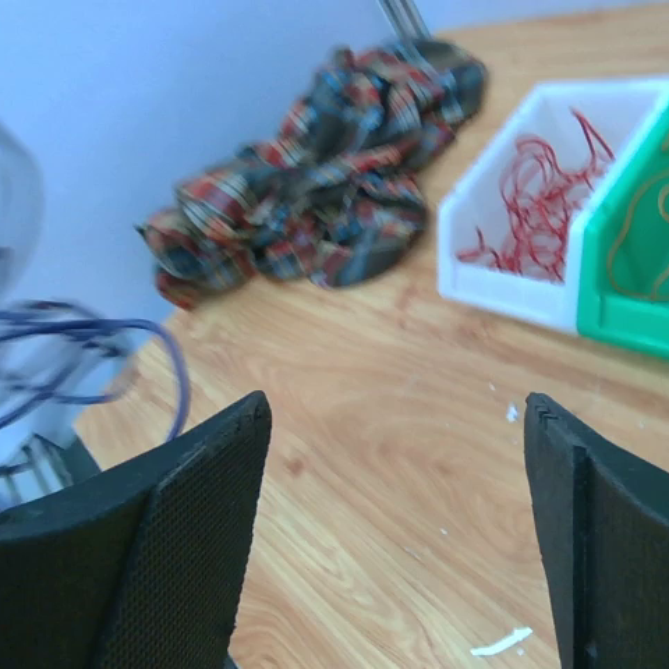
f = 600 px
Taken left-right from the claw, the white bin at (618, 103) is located 14.4 centimeters right.
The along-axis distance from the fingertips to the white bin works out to 31.6 centimeters.
